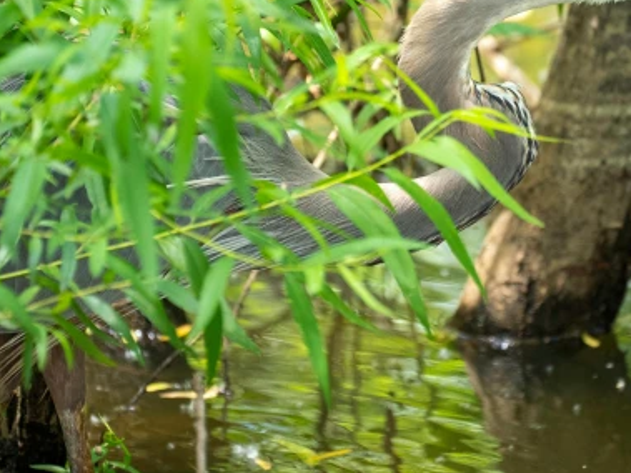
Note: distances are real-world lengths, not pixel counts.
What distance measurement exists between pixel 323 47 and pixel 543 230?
3631 millimetres

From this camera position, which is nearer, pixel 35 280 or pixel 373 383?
pixel 35 280

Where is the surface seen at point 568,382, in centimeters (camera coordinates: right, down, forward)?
(68, 39, 815)

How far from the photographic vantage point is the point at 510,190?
7.42 m

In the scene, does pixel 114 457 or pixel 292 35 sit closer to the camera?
pixel 292 35

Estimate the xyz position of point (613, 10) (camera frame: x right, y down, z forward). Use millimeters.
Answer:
(797, -603, 8038)

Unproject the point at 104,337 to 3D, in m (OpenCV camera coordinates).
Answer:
(-0.36, 0.17, 5.21)

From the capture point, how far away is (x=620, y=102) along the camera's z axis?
8.21 metres

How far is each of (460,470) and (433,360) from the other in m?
1.41

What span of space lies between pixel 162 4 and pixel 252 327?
575 centimetres

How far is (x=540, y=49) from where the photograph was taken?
1295cm

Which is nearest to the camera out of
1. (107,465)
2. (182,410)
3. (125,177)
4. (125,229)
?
(125,177)

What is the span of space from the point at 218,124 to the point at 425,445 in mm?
4354

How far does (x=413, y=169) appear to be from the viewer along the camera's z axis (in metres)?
9.99

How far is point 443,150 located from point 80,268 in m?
2.36

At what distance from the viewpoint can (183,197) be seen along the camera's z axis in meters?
5.79

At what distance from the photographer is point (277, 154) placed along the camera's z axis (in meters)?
5.85

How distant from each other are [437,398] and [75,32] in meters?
4.34

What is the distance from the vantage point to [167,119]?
4332 millimetres

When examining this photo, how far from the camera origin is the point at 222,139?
9.73 feet

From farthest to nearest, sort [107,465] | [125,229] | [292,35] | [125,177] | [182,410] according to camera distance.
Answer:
[182,410] → [107,465] → [292,35] → [125,229] → [125,177]

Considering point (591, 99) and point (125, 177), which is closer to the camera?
point (125, 177)

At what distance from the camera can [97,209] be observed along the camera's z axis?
369cm
